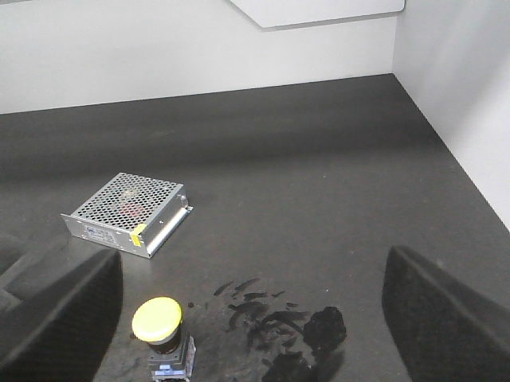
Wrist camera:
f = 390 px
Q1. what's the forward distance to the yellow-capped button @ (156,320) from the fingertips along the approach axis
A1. That'd be 15 cm.

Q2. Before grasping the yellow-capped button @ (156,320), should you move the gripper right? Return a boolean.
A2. False

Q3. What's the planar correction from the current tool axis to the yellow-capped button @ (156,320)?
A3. Shift 7 cm to the left and 15 cm down.

